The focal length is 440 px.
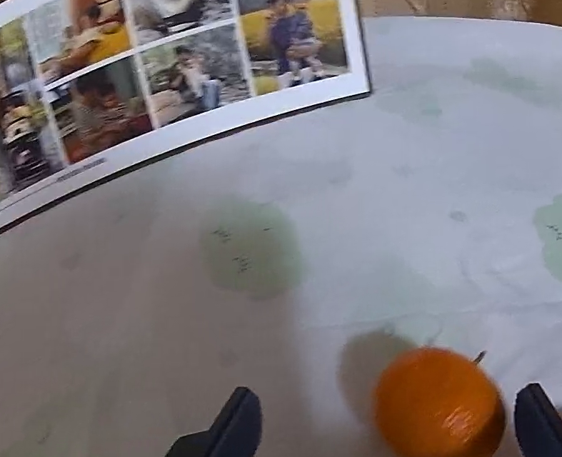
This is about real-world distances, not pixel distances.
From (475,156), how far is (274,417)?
177 millimetres

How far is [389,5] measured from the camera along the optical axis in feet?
1.838

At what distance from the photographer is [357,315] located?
0.164 metres

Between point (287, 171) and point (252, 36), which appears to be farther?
point (252, 36)

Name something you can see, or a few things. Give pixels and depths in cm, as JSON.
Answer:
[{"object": "photo card", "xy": [157, 63], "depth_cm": 25.7}]

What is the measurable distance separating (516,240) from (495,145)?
0.081 m

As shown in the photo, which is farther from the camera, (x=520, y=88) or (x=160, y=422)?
(x=520, y=88)

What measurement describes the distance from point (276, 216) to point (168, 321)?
0.073 metres

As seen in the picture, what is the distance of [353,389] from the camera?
14.1 centimetres

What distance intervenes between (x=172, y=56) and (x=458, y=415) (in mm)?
251

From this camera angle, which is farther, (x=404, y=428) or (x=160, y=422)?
(x=160, y=422)

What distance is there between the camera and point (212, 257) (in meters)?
0.203

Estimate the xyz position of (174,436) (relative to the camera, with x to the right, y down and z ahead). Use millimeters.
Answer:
(-41, 71, 141)

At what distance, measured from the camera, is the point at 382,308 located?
6.47 inches

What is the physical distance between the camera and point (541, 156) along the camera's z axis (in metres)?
0.220

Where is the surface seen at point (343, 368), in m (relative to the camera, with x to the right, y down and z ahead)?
(0.021, 0.049, 0.148)

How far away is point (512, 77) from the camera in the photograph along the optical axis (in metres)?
0.297

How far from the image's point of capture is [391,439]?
0.104m
